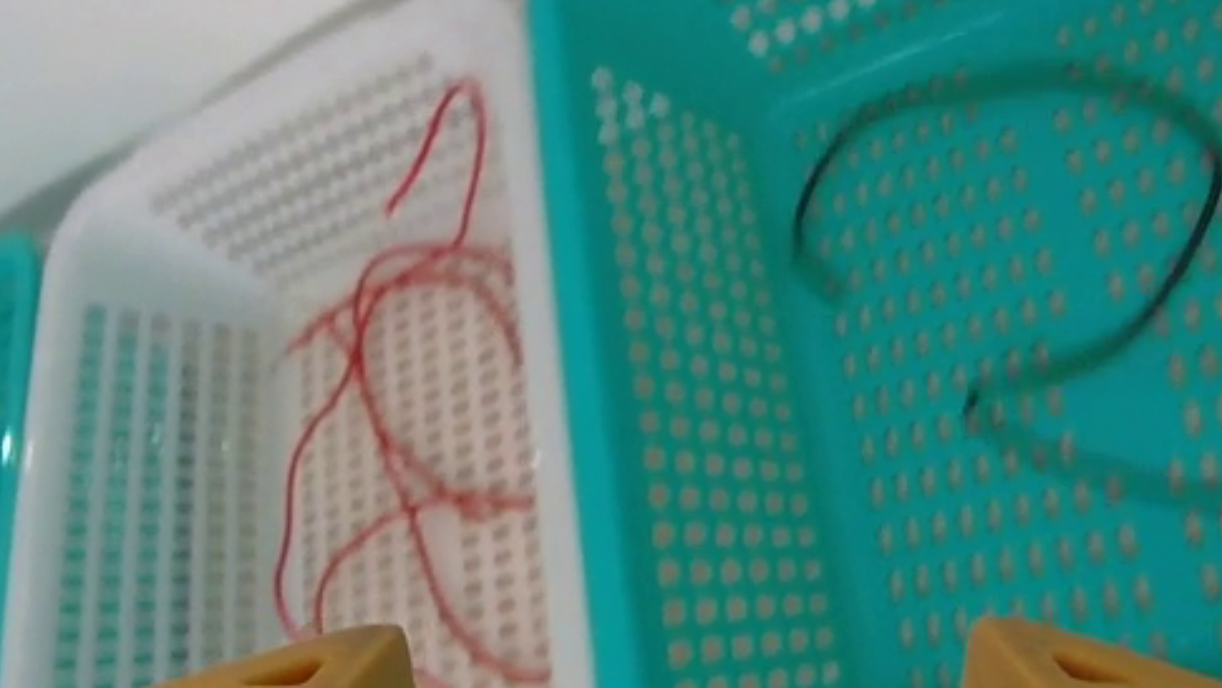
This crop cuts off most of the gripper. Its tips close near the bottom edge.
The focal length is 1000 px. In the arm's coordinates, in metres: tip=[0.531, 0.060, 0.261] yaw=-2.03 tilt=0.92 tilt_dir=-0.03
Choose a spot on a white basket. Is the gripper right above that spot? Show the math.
White basket: at (172, 401)
Going straight down, the gripper lands at: (1078, 662)
Offset right in the picture ≈ -0.364 m
Offset up in the picture ≈ 0.110 m
Picture right, in the arm's axes = (cos(yaw), sin(yaw)) = (cos(-2.03), sin(-2.03)) = (-0.443, -0.896)
Picture up, in the arm's axes = (-sin(yaw), cos(yaw)) = (0.896, -0.443)
Move = offset right × picture right + offset up × picture up = -0.364 × (-0.443, -0.896) + 0.110 × (0.896, -0.443) = (0.260, 0.277) m
New position = tip + move = (0.531, 0.060) + (0.260, 0.277) = (0.791, 0.337) m
Length of the move = √(0.260² + 0.277²) = 0.380 m
Lined up (within 0.02 m)? 0.380 ≥ 0.02, so no
